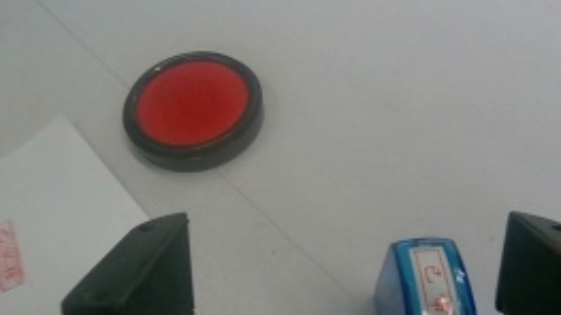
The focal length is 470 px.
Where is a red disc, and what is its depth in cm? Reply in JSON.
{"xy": [193, 98], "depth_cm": 22.9}
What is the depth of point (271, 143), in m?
0.227
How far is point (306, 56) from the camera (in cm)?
25.5
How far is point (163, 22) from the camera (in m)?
0.277
